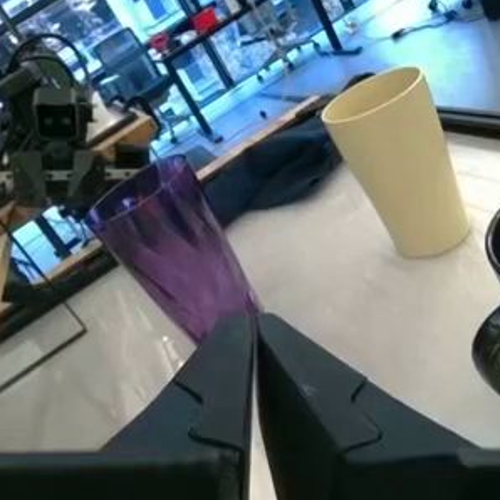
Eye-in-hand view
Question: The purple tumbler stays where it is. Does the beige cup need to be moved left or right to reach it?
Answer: Left

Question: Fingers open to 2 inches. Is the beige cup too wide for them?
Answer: Yes

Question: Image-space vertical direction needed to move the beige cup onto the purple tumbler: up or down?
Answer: Down

